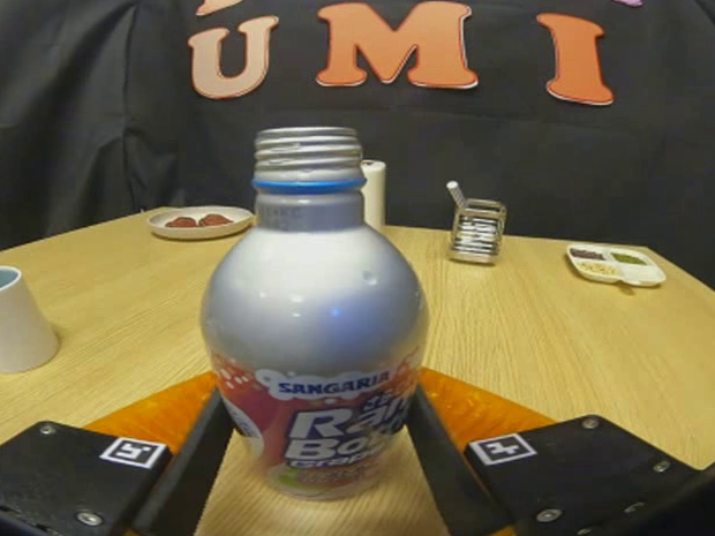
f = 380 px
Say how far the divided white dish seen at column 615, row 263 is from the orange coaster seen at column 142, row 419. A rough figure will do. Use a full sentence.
The distance from the divided white dish to the orange coaster is 63 centimeters.
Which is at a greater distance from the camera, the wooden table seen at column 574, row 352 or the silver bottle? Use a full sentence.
In terms of distance to the camera, between the wooden table and the silver bottle the larger belongs to the wooden table.
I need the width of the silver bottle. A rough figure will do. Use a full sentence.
For the silver bottle, the width is 6 centimeters.
